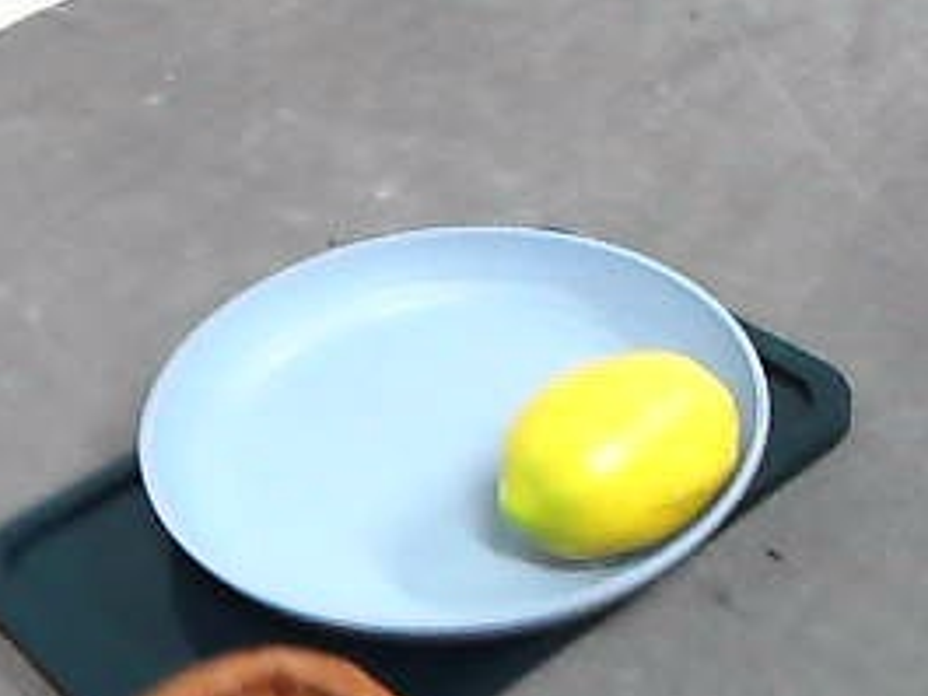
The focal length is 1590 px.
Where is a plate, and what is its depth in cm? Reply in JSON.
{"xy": [320, 435], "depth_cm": 55.7}
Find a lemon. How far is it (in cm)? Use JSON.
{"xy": [625, 445], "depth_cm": 45.8}
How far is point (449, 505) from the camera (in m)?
0.52
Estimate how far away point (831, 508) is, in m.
0.50
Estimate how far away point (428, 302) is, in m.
0.60
